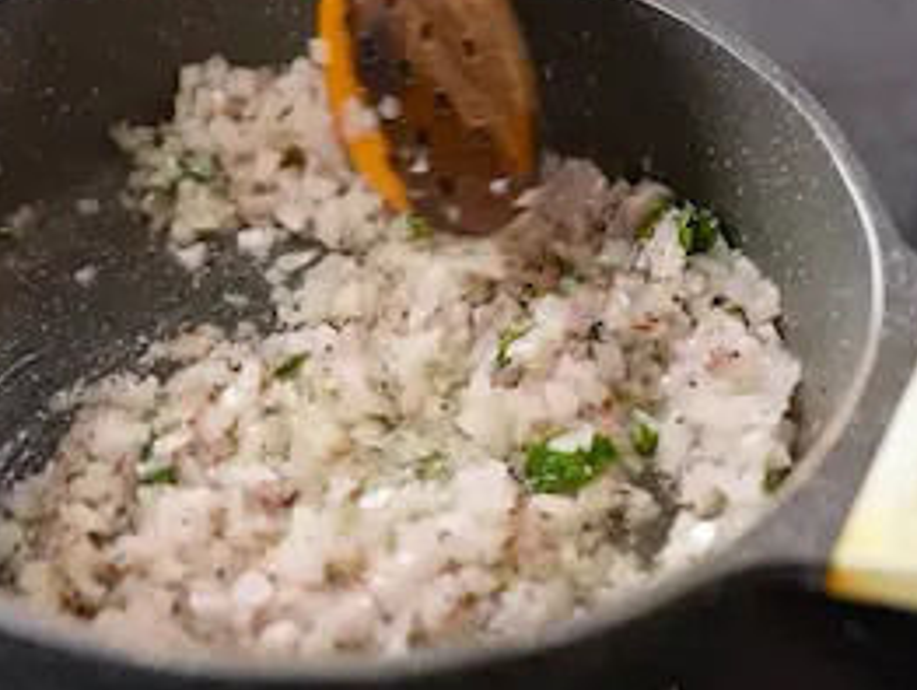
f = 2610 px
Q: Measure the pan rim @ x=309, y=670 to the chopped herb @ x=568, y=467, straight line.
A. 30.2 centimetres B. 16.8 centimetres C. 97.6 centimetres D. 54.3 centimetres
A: B.
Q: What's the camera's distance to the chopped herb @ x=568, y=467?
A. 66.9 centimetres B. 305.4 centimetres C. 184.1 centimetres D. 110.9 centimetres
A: A.
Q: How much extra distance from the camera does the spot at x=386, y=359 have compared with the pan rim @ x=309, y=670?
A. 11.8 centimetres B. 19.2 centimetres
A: B.
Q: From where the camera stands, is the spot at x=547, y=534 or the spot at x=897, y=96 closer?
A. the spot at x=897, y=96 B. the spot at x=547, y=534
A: B.
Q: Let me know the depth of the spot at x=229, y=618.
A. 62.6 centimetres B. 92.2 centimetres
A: A.
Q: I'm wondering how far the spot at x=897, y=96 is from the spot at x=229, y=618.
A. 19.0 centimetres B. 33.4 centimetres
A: B.
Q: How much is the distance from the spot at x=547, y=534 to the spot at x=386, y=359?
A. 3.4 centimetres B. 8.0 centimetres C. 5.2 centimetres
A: B.
